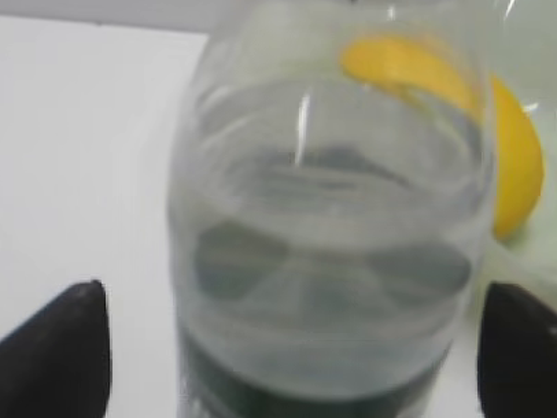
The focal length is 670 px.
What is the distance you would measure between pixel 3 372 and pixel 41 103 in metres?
0.236

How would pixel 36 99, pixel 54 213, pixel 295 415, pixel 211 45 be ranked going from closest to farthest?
pixel 295 415, pixel 54 213, pixel 36 99, pixel 211 45

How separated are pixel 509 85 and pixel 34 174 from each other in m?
0.223

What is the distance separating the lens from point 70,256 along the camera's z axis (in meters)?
0.239

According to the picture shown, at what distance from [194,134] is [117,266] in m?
0.075

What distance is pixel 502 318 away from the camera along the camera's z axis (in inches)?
4.28

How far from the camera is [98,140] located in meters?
0.286

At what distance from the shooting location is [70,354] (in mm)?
103

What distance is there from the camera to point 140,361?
0.211 meters

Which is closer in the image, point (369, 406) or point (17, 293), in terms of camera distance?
point (369, 406)

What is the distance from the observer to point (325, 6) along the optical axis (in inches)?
12.95

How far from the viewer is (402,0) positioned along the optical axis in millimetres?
323

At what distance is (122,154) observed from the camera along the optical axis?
0.922 feet

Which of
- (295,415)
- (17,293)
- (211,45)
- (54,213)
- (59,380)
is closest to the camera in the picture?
(59,380)

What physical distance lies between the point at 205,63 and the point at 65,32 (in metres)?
0.079

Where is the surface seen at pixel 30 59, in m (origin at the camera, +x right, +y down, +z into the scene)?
(-0.122, -0.074, 0.328)

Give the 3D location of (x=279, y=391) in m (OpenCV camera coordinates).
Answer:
(0.000, 0.032, 0.124)

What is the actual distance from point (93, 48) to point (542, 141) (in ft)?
0.731

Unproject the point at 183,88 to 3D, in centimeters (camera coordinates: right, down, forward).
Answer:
(-4.6, -5.8, 32.1)

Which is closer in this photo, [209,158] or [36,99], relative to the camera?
[209,158]

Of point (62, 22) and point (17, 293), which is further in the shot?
point (62, 22)

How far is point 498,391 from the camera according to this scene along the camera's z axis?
0.369 feet

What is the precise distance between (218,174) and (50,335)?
16.7 centimetres
